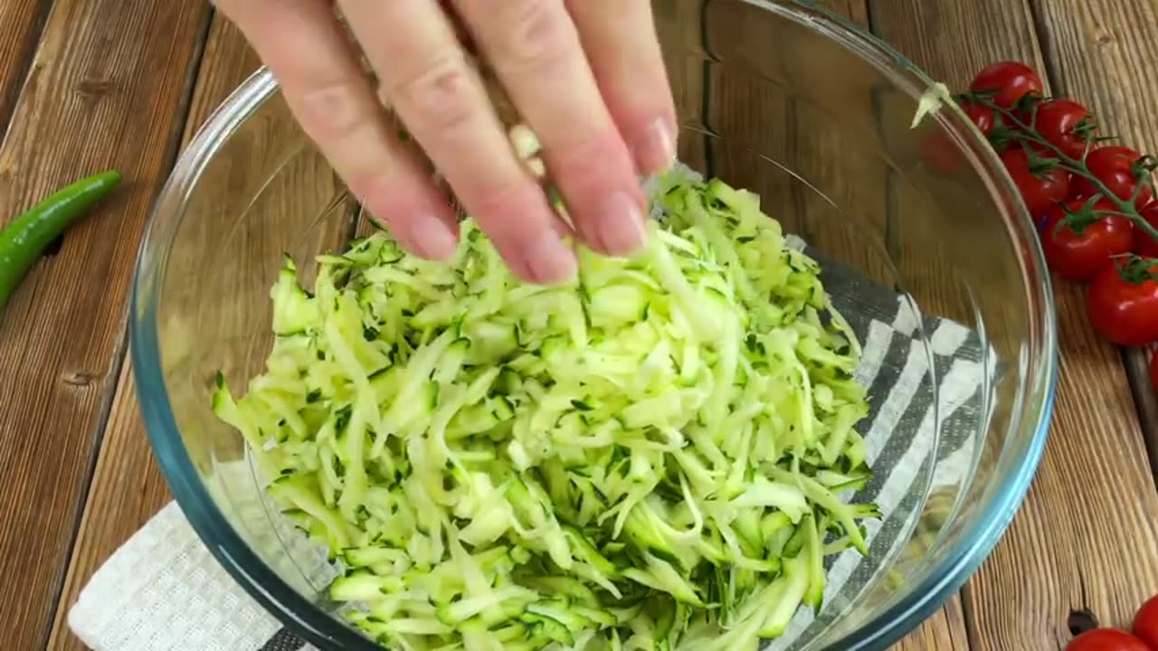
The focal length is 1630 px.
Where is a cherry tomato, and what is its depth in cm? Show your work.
Position in the image: (1086, 242)
Edge pixels: (1042, 250), (1133, 230)
Span in pixels = √((1133 - 1042)² + (250 - 230)²) = 93 px
Real span ≈ 2.7 cm
Distance = focal length × real span / span in pixels = 1630 × 2.7 / 93 = 47.3 cm
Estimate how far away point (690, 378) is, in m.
0.362
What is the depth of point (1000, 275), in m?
0.397
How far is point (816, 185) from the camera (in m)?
0.444
